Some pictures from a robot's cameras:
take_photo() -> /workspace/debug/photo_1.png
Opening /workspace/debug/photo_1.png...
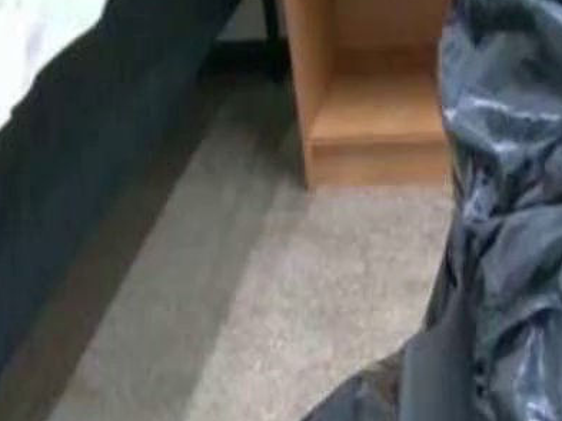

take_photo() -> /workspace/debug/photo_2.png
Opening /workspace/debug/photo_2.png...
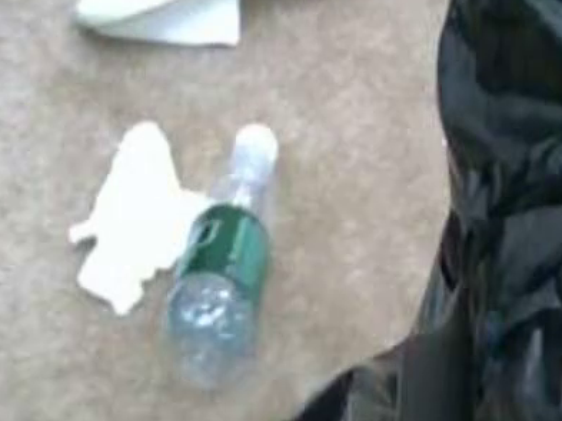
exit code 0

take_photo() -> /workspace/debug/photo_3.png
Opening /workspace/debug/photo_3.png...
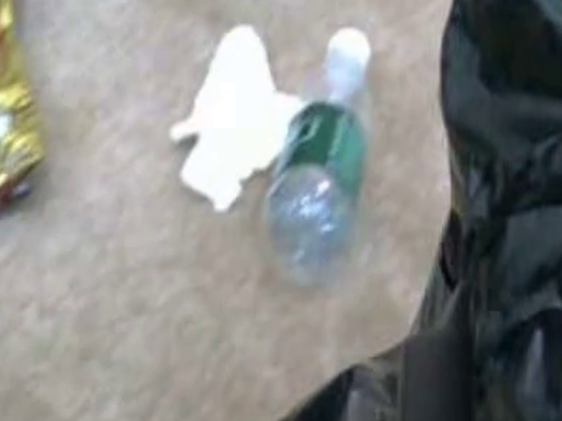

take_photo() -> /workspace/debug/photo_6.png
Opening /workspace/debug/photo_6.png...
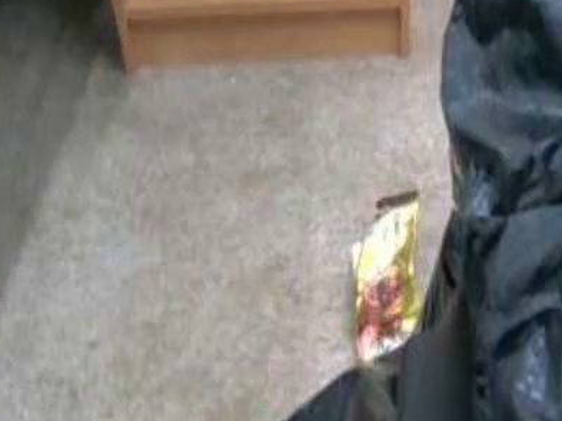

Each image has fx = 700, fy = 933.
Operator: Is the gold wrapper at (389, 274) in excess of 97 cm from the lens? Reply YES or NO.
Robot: NO
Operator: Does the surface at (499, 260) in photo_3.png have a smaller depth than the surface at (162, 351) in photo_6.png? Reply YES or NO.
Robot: YES
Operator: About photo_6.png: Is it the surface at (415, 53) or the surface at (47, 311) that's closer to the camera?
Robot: the surface at (47, 311)
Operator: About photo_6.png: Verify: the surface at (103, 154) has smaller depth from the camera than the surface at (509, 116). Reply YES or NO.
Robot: NO
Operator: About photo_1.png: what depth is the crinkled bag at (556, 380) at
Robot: 8.9 cm
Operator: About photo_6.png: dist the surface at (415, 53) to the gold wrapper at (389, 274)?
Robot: 37.4 cm
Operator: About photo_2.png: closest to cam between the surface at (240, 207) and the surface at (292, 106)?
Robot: the surface at (240, 207)
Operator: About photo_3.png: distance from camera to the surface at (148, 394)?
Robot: 44.2 cm
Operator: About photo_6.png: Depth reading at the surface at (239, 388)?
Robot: 64.7 cm
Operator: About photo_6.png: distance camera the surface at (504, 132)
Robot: 11.1 cm
